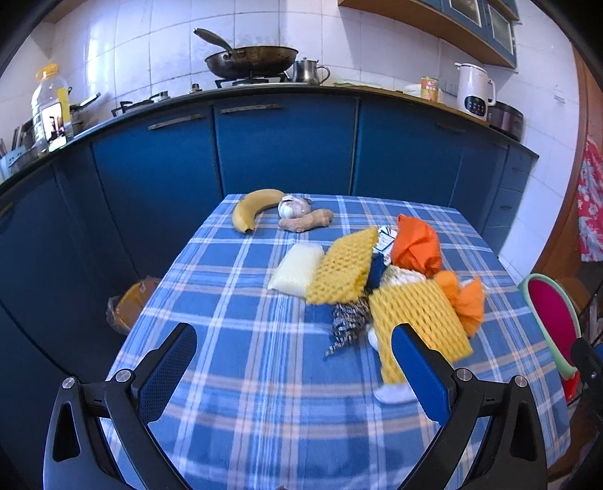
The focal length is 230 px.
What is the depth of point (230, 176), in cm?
58.3
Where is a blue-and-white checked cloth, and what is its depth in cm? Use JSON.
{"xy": [262, 412], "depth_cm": 15.8}
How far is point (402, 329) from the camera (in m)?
0.099
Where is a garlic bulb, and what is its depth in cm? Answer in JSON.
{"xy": [292, 206], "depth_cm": 38.2}
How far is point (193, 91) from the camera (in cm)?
48.3
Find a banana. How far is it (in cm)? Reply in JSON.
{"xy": [256, 201], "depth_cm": 40.6}
